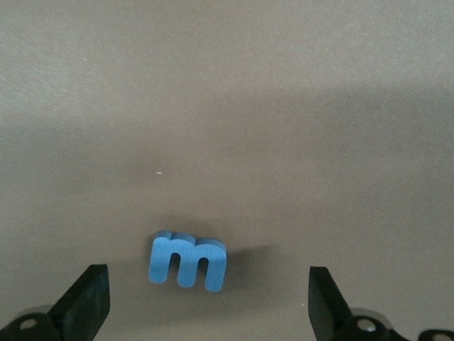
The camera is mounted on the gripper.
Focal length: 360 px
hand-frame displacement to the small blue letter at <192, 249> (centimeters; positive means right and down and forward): (-0.8, -1.6, 0.7)
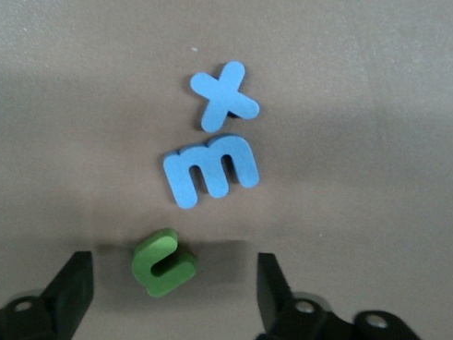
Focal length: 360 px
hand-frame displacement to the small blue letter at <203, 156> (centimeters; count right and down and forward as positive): (1.3, -5.9, -1.5)
